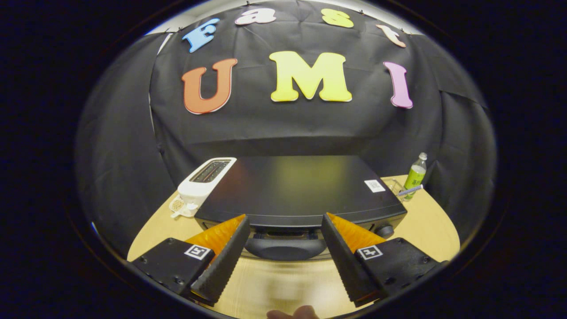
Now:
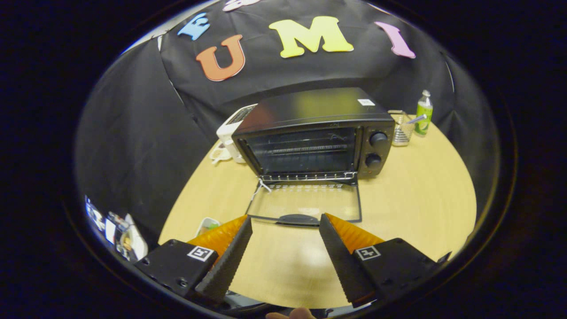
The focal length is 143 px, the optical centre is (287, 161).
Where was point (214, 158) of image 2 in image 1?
[174, 211]
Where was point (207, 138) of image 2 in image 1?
[171, 178]
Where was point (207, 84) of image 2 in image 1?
[182, 114]
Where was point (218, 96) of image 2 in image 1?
[190, 133]
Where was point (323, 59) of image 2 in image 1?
[316, 109]
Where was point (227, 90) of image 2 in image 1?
[202, 128]
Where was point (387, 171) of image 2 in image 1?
hidden
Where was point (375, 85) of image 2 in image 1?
[363, 145]
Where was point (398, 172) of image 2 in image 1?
hidden
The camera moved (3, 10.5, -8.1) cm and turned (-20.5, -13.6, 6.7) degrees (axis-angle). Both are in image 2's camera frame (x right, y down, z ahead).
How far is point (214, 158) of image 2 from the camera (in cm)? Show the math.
Match in image 1: (174, 211)
Lens distortion: too large to triangulate
Depth: about 55.5 cm
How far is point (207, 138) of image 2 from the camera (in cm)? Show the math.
Match in image 1: (171, 178)
Lens distortion: too large to triangulate
Depth: about 85.0 cm
